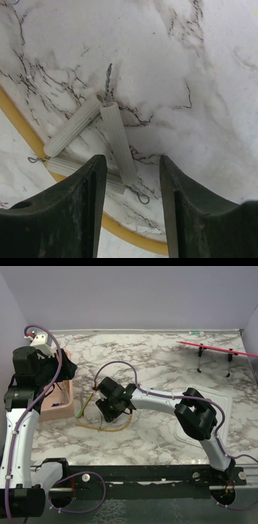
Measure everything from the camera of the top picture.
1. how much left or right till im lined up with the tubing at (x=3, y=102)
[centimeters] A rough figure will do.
Should be 9 cm to the left.
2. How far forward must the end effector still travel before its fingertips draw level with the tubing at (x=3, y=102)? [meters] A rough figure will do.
Approx. 0.03 m.
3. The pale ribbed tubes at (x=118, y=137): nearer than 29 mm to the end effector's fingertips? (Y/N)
Y
